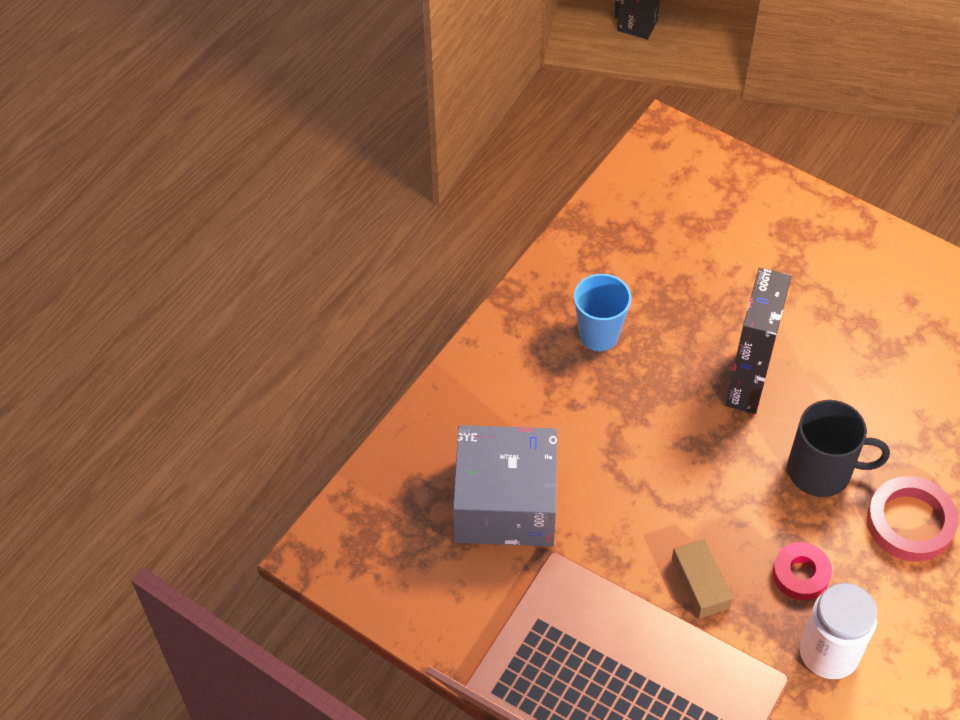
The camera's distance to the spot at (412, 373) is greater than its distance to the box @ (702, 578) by 1.1 meters.
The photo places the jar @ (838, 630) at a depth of 1.8 meters.
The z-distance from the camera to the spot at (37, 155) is 3.4 meters.
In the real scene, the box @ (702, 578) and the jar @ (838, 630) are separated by 0.2 meters, point to point.
